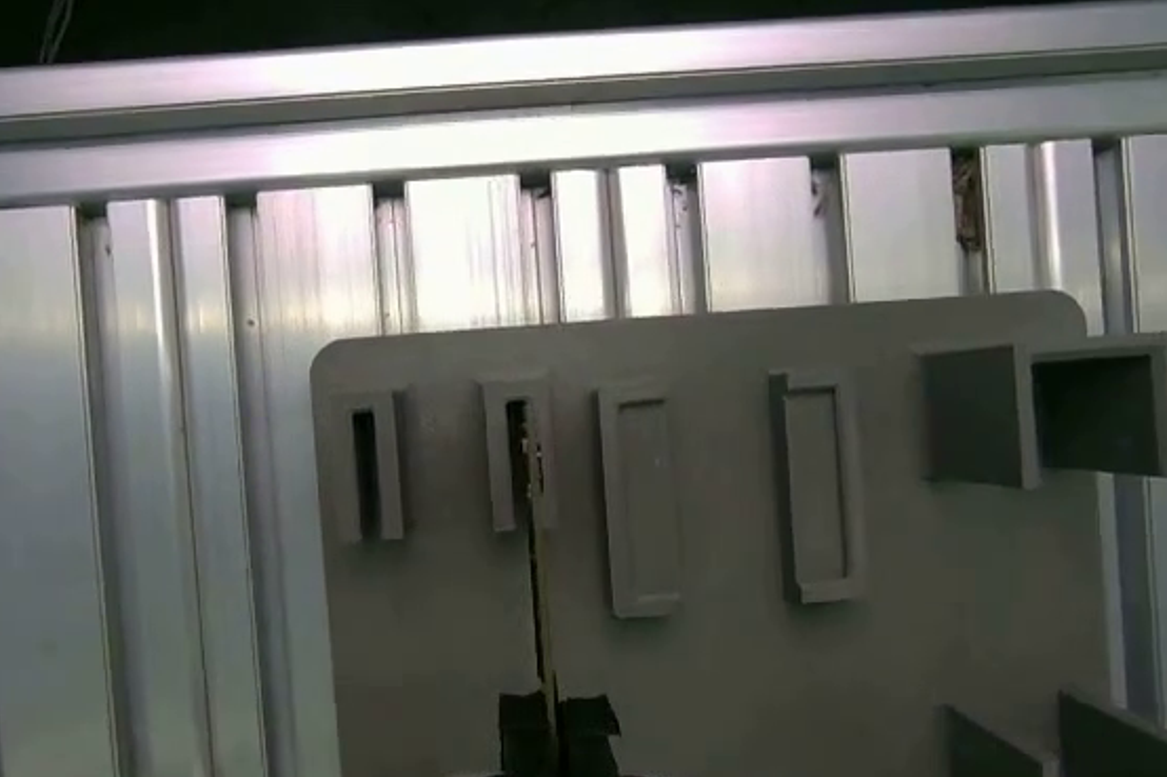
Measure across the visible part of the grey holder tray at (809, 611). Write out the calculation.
Real span ≈ 20.6 cm
Edge pixels: (330, 612), (1103, 596)
Span in pixels = √((1103 − 330)² + (612 − 596)²) = 773 px
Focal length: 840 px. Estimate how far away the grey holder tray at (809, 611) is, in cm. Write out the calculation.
Distance = focal length × real span ÷ span in pixels = 840 × 20.6 ÷ 773 = 22.4 cm
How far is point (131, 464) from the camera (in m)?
0.224
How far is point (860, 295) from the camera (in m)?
0.226
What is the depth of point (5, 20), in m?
1.027
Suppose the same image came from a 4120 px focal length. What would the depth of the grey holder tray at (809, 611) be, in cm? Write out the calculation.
Distance = focal length × real span ÷ span in pixels = 4120 × 20.6 ÷ 773 = 109.8 cm
